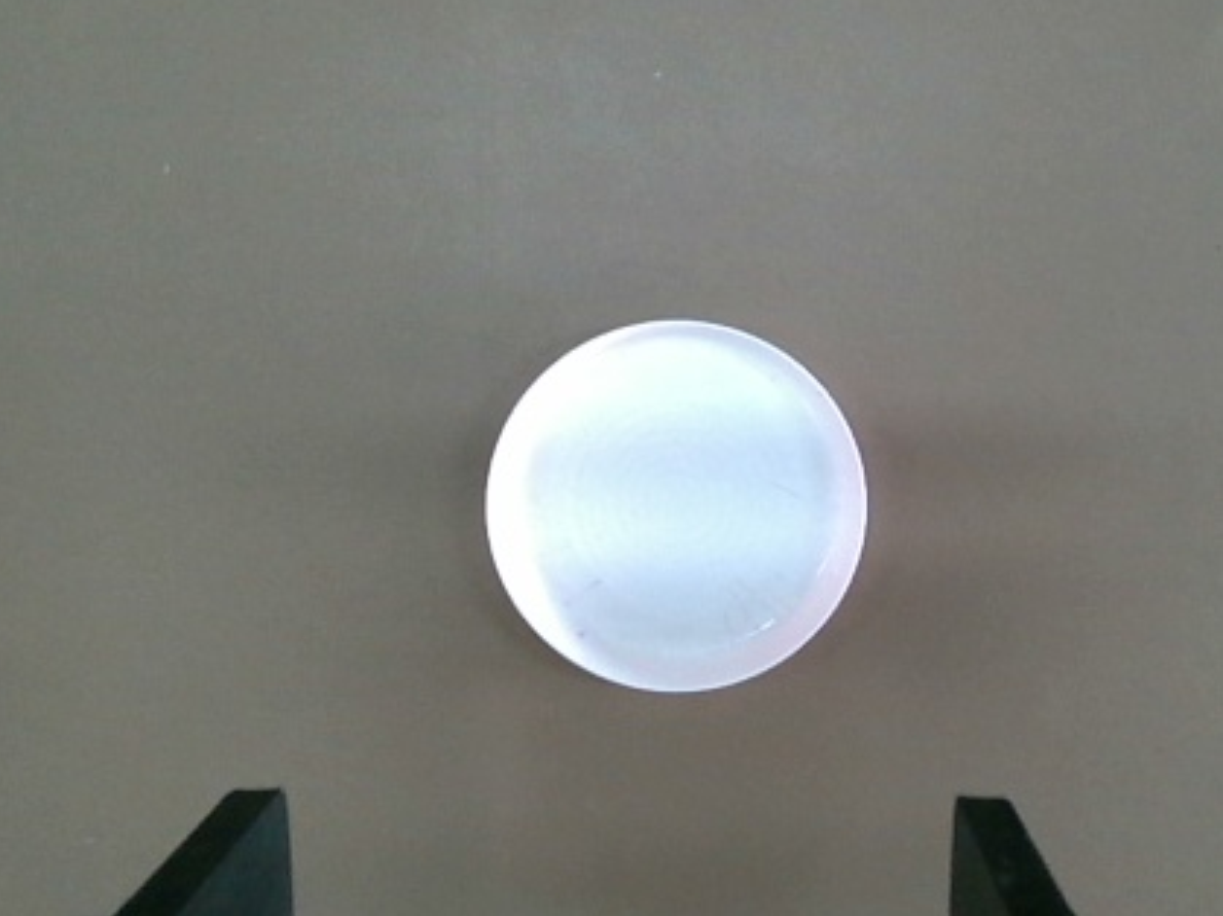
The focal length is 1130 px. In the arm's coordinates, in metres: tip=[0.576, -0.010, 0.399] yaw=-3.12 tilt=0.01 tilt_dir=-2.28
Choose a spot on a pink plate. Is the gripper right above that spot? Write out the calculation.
Pink plate: at (678, 506)
Going straight down, the gripper lands at: (671, 449)
Error right in the image ≈ 0.003 m
Error up in the image ≈ -0.028 m
Image right, in the arm's axes = (cos(yaw), sin(yaw)) = (cos(-3.12), sin(-3.12)) = (-1.000, -0.022)
Image up, in the arm's axes = (-sin(yaw), cos(yaw)) = (0.022, -1.000)
Move = error right × image right + error up × image up = 0.003 × (-1.000, -0.022) + (-0.028) × (0.022, -1.000) = (-0.004, 0.028) m
New position = tip + move = (0.576, -0.010) + (-0.004, 0.028) = (0.572, 0.018) m
Length of the move = √((-0.004)² + 0.028²) = 0.028 m
Lined up (within 0.02 m)? 0.028 ≥ 0.02, so no
